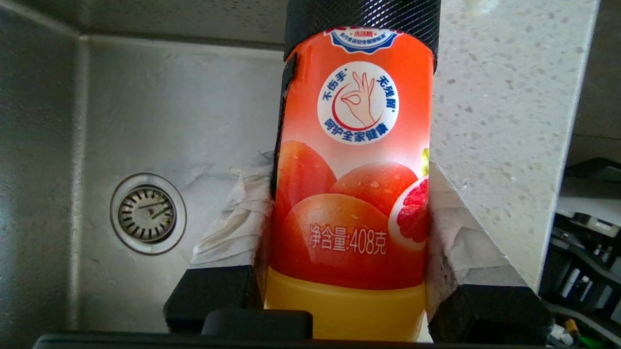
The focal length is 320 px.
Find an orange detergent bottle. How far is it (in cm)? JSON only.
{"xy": [348, 239], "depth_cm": 9.5}
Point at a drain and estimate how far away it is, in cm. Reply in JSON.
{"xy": [147, 206], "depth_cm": 43.4}
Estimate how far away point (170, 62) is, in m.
0.412
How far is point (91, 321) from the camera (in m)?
0.454
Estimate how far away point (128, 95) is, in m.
0.422
